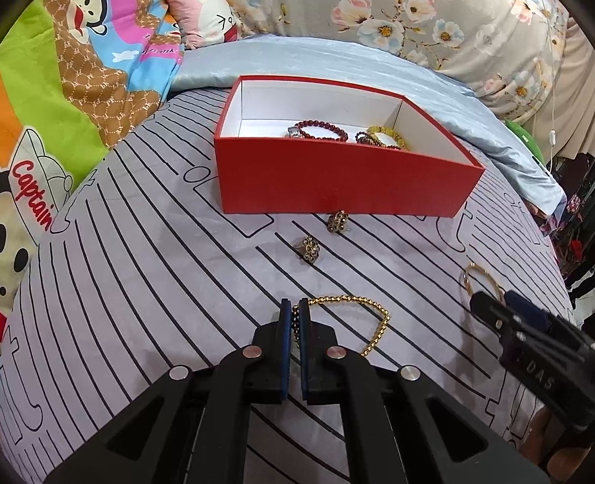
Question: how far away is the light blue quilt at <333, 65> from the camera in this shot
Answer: 48 centimetres

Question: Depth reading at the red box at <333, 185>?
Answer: 17 centimetres

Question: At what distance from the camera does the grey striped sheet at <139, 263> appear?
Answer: 14 centimetres

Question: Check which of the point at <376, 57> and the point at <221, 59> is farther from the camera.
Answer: the point at <376, 57>

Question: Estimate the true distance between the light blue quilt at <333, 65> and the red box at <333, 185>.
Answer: 52 centimetres

